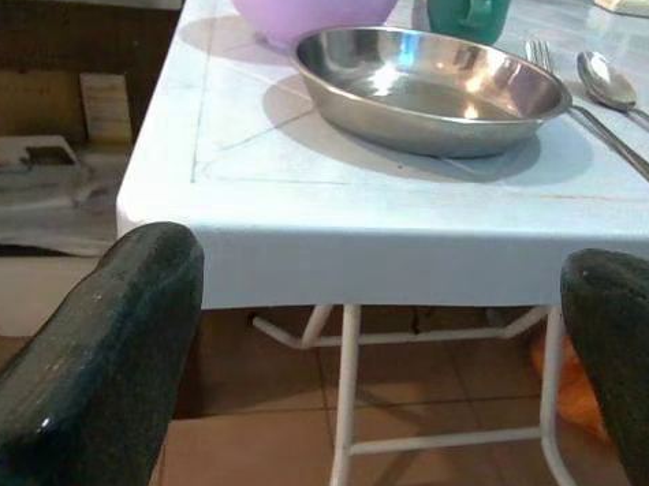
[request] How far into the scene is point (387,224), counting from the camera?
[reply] Seen from the camera, point (387,224) lies at a depth of 23.1 cm.
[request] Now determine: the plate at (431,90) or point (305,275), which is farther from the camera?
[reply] Of the plate at (431,90) and point (305,275), the one with the larger depth is the plate at (431,90).
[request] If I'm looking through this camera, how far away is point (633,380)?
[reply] Point (633,380) has a depth from the camera of 7.7 cm.
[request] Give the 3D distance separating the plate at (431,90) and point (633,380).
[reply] The real-world distance between the plate at (431,90) and point (633,380) is approximately 30.8 cm.
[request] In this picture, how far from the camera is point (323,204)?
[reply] From where the picture was taken, point (323,204) is about 24.0 cm away.
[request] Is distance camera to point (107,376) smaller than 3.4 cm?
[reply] No
